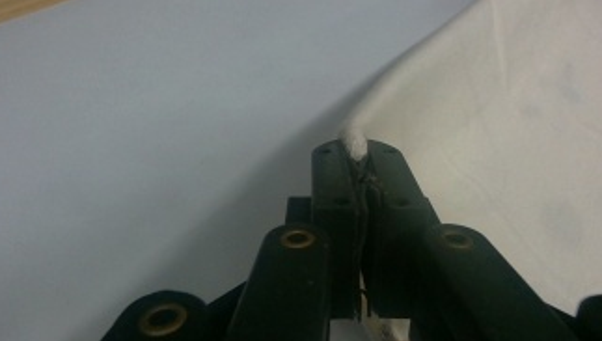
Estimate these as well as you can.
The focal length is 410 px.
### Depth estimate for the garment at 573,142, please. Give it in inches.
7.5 in.

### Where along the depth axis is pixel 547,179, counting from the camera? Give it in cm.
17.7 cm.

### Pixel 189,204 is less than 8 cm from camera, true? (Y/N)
N.

